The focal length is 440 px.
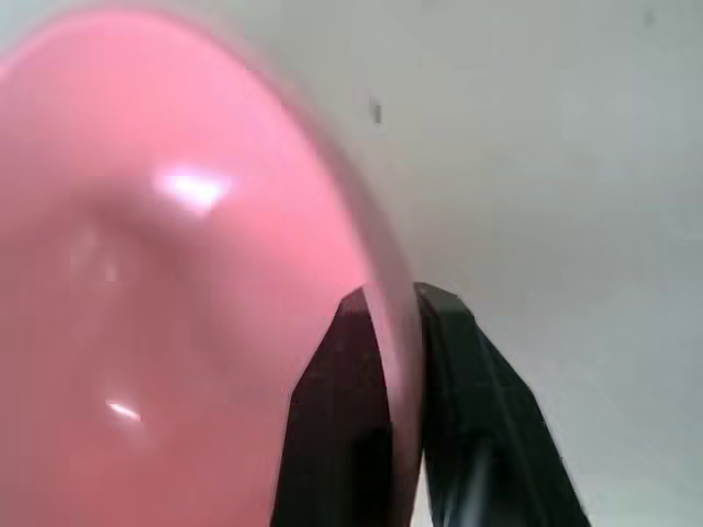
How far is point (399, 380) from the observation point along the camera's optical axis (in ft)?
0.207

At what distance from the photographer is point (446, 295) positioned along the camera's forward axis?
0.079 meters

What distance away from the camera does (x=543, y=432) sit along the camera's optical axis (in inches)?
2.38

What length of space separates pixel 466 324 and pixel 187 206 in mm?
89

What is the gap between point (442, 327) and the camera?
0.068 m

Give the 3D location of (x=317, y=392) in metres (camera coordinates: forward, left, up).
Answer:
(0.061, 0.005, -0.018)

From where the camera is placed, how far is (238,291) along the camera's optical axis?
0.122 m

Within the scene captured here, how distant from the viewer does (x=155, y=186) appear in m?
0.125

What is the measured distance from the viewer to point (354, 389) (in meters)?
0.060

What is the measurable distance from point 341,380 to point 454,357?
0.055ft

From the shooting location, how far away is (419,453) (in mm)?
66

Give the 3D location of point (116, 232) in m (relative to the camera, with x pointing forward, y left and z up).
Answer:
(0.133, 0.072, 0.010)

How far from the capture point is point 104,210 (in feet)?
0.430

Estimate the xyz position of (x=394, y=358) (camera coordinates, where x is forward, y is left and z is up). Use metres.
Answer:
(0.065, -0.007, -0.014)
